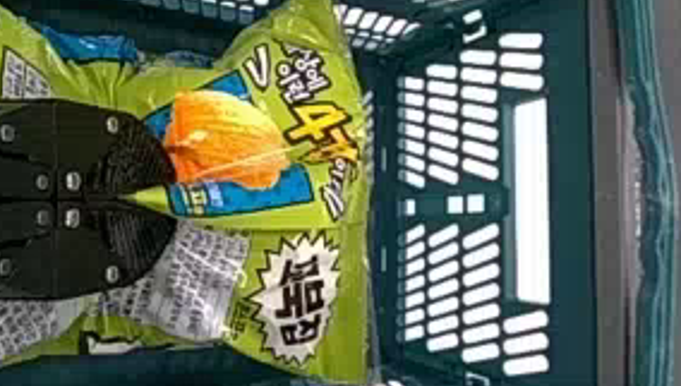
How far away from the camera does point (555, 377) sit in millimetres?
208

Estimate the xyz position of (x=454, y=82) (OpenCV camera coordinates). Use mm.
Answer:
(59, -57, 270)

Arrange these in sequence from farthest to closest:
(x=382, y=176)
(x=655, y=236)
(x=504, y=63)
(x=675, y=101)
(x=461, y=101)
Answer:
(x=675, y=101) → (x=382, y=176) → (x=461, y=101) → (x=504, y=63) → (x=655, y=236)

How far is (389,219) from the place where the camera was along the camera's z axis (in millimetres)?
312

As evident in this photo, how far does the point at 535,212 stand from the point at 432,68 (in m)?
0.11

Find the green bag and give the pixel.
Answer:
(303, 298)

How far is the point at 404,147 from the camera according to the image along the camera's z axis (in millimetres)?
306

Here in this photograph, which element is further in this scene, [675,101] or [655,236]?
[675,101]

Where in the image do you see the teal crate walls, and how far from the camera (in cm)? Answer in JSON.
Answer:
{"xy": [567, 68], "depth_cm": 20.8}

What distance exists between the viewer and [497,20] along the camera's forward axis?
246mm

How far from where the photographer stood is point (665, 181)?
0.581ft

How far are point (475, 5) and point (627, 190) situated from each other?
0.366 feet

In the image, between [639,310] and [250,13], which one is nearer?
[639,310]

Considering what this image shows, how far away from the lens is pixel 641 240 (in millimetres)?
180

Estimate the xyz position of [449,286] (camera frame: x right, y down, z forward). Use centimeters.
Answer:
(5.6, 4.8, 26.8)

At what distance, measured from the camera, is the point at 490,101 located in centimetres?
24.7

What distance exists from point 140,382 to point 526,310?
0.18 metres

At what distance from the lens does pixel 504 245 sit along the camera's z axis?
0.772ft

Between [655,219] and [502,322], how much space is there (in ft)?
0.28
